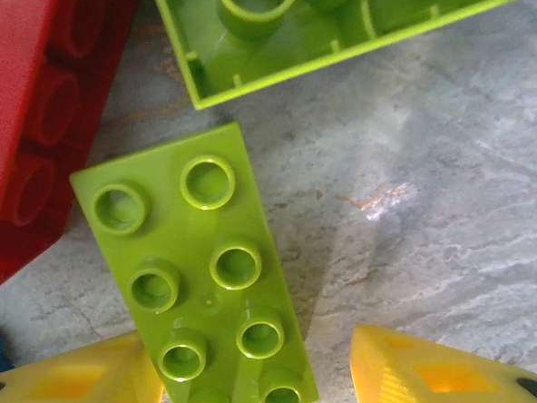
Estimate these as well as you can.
- If this photo were turned upside down, would the glossy lime brick at column 201, row 275 show up to the right or left of the red brick at column 11, row 130?
[a] right [b] left
- [b]
- Printed on a clear overhead transparency and flipped over, which side of the red brick at column 11, row 130 would the glossy lime brick at column 201, row 275 show up on, left or right?
[a] left [b] right
- [a]
